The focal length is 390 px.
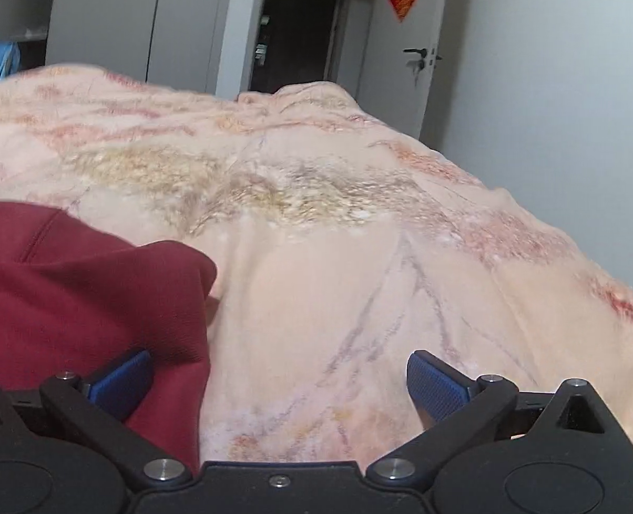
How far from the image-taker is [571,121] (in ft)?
4.256

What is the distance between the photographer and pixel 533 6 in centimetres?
141.5

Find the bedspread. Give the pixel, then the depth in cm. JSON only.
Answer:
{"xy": [354, 240], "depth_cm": 24.6}

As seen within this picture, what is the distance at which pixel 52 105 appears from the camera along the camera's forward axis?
0.745 meters

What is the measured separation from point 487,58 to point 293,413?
2.294m

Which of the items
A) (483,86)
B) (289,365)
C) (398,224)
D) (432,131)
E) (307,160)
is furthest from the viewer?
(432,131)

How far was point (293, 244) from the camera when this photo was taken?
0.229 m

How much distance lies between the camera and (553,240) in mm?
318

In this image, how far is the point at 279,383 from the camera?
0.424 ft

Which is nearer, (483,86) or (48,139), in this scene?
(48,139)

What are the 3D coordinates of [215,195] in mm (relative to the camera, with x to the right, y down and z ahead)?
(-74, -45, 282)

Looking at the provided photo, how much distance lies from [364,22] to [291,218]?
3.826m

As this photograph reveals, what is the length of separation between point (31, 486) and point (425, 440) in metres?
0.068

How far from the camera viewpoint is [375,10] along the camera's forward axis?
2361mm

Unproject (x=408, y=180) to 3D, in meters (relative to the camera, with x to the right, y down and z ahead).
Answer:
(0.092, -0.076, 0.380)

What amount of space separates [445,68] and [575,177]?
1304mm

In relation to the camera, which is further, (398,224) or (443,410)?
(398,224)

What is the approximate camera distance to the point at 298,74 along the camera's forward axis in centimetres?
377.0
